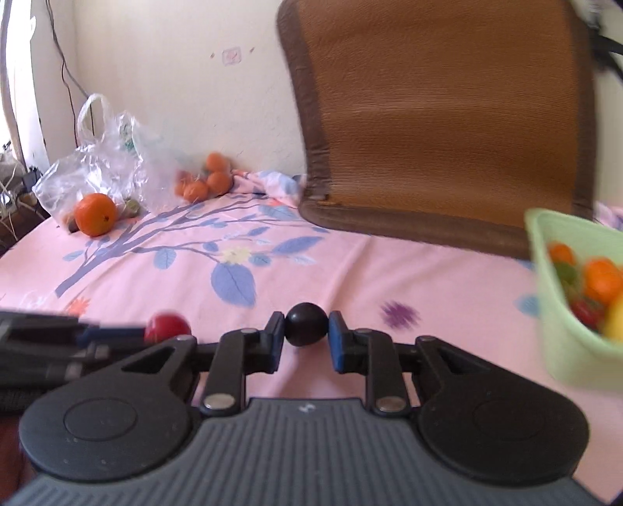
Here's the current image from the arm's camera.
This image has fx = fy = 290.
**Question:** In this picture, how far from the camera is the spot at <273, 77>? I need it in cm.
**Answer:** 35.7 centimeters

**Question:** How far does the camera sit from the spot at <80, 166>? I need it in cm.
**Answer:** 41.2 centimeters

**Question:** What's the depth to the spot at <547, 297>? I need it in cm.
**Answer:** 12.6 centimeters

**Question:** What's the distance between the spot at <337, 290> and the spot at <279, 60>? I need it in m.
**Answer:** 0.321 meters

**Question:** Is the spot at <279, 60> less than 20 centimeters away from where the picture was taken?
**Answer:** no

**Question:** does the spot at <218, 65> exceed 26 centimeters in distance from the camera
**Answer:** yes

